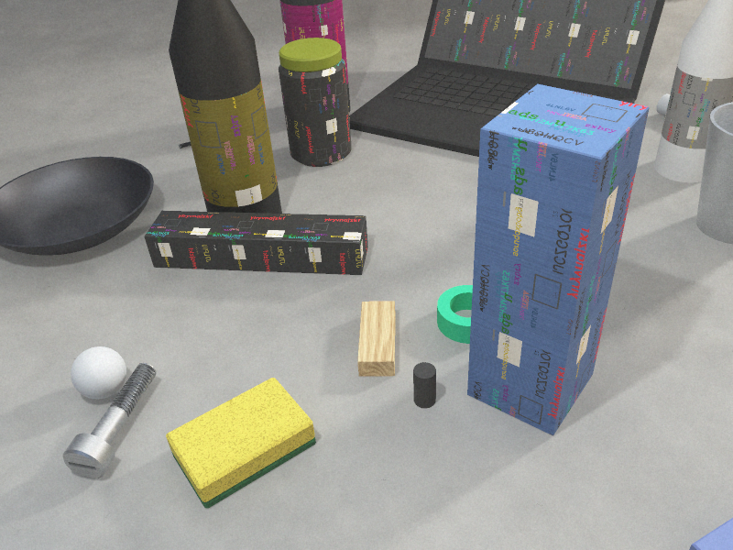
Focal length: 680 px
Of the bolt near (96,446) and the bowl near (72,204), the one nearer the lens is the bolt.
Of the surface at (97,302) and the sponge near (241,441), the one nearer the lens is the sponge near (241,441).
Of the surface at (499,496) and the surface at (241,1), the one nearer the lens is the surface at (499,496).
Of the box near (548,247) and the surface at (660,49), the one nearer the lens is the box near (548,247).
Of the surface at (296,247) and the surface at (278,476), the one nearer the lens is the surface at (278,476).
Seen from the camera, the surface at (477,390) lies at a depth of 49.6 cm.
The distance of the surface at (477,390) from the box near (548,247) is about 15.0 cm.
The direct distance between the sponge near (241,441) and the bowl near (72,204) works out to 42.9 cm.
